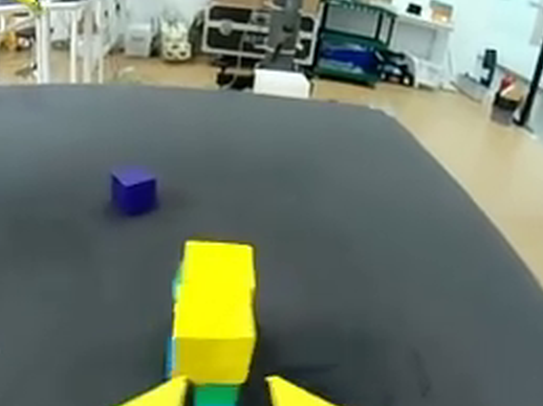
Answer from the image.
A tight bounding box around the small purple cube located at column 131, row 183 must grow to also include the yellow cube located at column 214, row 325. Which side edge has to be pushed outward, the right or left one? right
Which way should I slide the crop box to centre the small purple cube located at column 131, row 183, left or right? left
